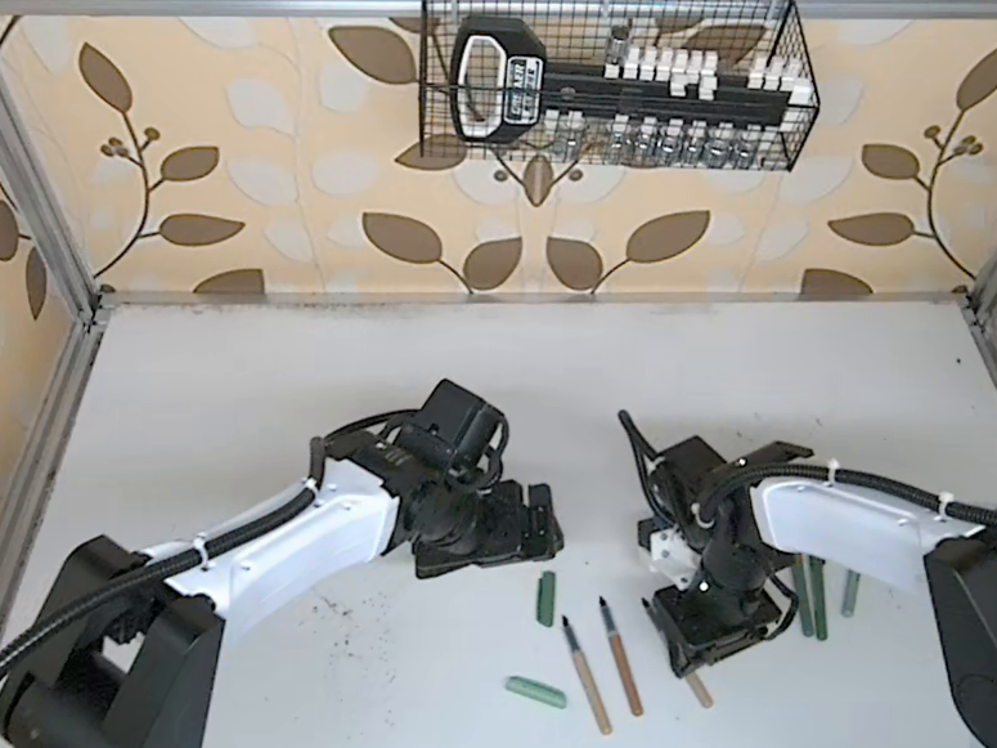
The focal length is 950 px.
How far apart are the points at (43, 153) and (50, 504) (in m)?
0.414
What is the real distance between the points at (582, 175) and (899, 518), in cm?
65.8
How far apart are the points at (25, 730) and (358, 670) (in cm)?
46.2
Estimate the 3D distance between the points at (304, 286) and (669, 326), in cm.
48.8
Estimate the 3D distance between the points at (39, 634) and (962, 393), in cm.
106.9
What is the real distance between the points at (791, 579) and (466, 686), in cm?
35.0
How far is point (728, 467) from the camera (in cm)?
73.1
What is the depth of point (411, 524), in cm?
66.2
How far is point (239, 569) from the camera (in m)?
0.524
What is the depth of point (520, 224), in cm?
119.2
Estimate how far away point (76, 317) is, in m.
1.289
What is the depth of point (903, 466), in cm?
106.4
